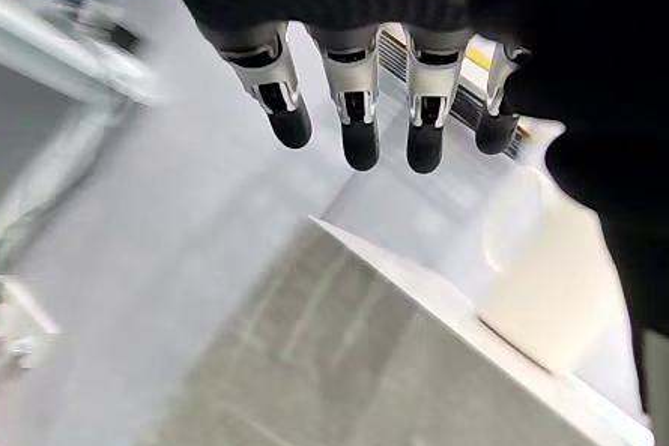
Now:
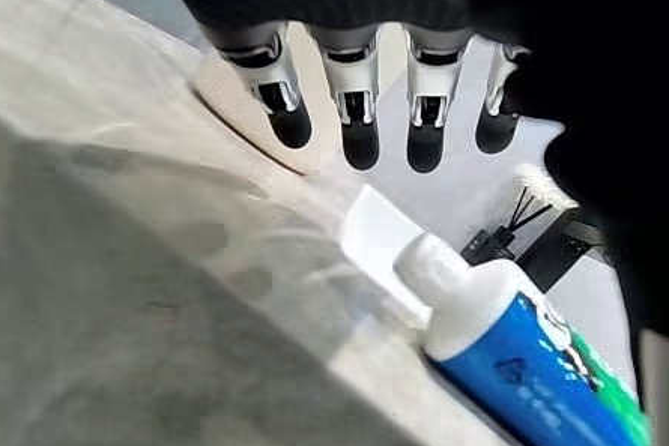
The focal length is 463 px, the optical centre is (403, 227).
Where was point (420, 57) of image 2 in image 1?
on the gripper
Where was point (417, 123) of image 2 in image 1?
on the gripper
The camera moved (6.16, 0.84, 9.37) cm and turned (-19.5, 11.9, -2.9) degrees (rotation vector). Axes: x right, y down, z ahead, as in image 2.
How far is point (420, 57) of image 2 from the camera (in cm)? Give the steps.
In image 1: it moves with the camera, so can't triangulate
Depth by eye ≈ 13.0 cm
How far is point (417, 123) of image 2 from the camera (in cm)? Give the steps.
In image 1: it moves with the camera, so can't triangulate
Depth by eye ≈ 16.6 cm
